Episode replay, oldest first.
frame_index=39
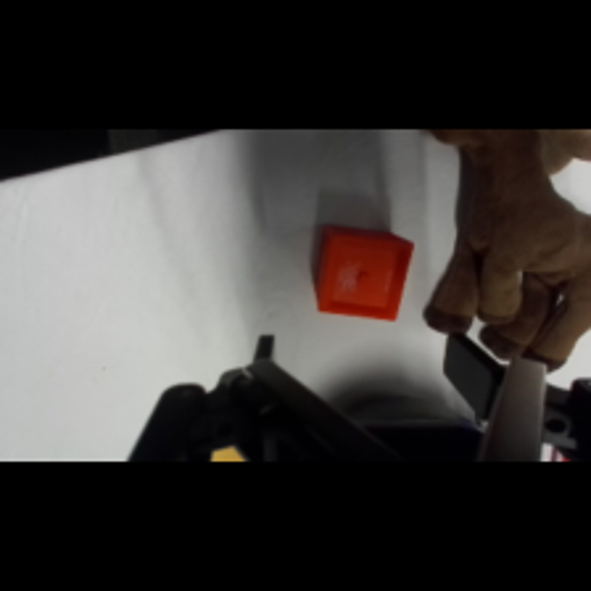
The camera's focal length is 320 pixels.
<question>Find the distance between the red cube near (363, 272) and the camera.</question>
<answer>21.8cm</answer>
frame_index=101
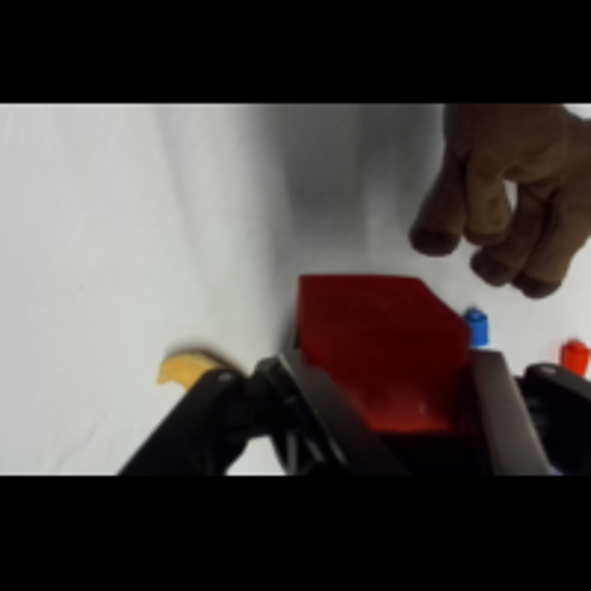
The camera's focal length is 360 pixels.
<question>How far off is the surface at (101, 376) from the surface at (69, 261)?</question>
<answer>11.6cm</answer>
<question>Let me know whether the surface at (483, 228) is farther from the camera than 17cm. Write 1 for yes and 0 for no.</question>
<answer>1</answer>
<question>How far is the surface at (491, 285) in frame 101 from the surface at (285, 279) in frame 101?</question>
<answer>16.7cm</answer>
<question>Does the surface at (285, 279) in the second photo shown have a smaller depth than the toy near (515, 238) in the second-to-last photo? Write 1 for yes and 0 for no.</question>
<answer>0</answer>
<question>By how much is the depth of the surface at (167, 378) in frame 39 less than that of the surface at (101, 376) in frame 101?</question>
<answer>5.2cm</answer>
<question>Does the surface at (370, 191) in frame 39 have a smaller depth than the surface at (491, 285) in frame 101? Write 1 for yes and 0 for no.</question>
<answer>1</answer>
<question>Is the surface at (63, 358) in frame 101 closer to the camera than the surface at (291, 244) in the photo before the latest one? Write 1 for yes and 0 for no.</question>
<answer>0</answer>
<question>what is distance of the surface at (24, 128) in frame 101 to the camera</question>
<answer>28.2cm</answer>
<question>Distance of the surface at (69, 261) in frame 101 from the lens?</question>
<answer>31.4cm</answer>
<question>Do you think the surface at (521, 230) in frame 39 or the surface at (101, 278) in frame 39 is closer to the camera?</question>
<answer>The surface at (521, 230) in frame 39</answer>
